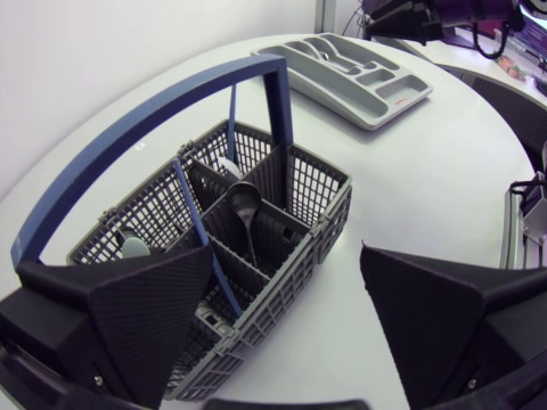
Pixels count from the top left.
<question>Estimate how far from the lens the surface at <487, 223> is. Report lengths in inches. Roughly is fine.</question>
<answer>12 in</answer>
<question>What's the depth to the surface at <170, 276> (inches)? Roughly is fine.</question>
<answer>3 in</answer>
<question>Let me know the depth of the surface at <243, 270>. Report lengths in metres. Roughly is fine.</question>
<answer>0.19 m</answer>
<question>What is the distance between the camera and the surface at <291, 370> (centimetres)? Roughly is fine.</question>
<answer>22 cm</answer>
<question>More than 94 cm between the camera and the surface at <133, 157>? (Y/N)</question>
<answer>N</answer>
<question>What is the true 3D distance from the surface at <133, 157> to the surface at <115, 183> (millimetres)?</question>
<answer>63 mm</answer>
